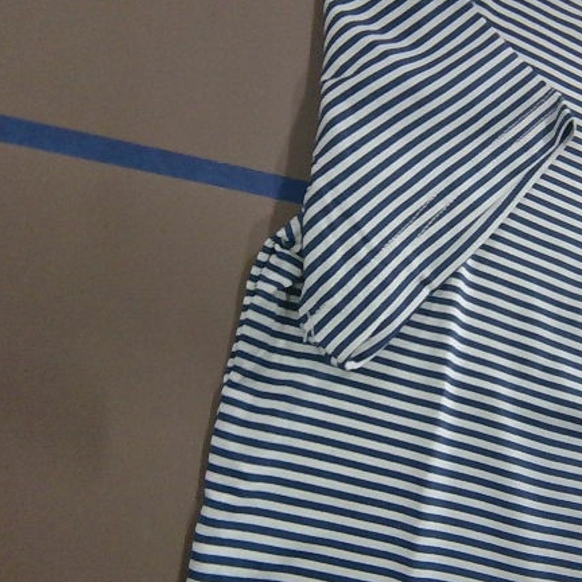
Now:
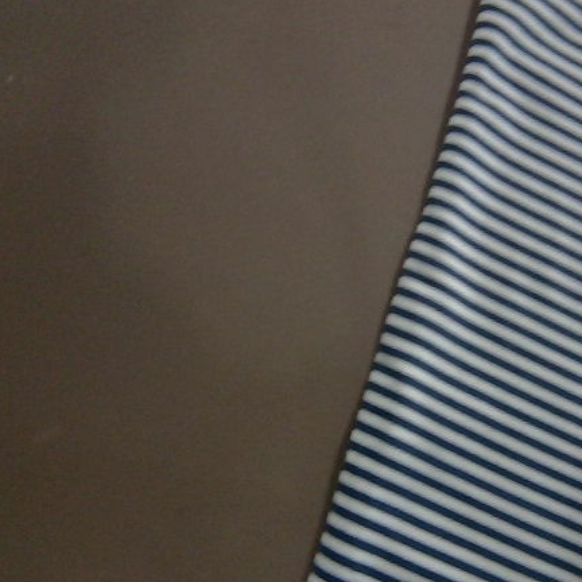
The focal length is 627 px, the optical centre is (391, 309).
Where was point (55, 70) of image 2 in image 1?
out of view
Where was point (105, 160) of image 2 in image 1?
out of view
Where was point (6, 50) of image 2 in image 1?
out of view
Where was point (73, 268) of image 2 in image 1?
out of view
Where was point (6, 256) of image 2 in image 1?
out of view
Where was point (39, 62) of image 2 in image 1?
out of view
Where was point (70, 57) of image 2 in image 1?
out of view
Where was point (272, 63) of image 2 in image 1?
out of view
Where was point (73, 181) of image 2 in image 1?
out of view
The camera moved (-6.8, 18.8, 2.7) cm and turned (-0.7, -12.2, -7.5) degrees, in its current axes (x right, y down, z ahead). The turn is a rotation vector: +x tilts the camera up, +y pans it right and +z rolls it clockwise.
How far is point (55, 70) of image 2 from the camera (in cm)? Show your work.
In image 1: out of view, so can't triangulate
Depth ~ 18.8 cm
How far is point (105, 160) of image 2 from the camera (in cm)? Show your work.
In image 1: out of view, so can't triangulate
Depth ~ 18.8 cm
